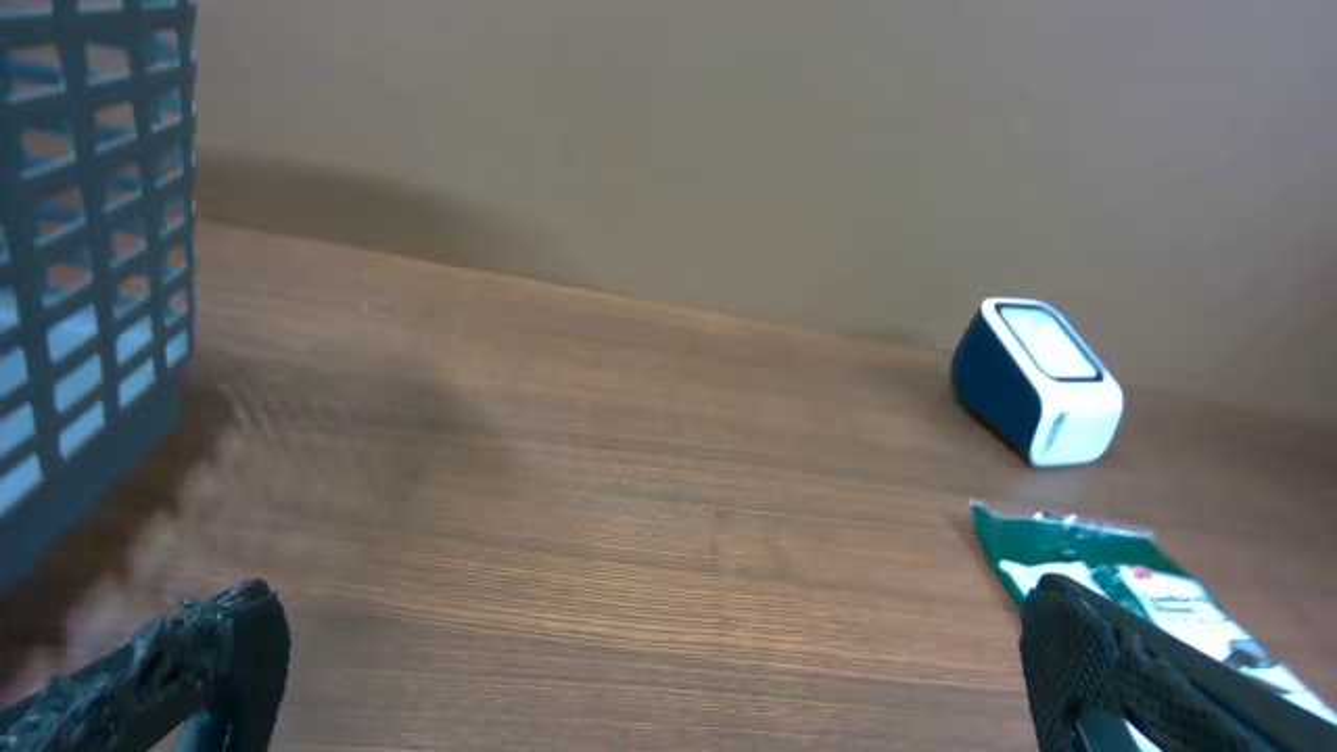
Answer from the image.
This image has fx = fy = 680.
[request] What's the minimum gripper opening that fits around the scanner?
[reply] 0.139 m
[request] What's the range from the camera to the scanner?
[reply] 0.498 m
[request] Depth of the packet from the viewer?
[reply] 0.401 m
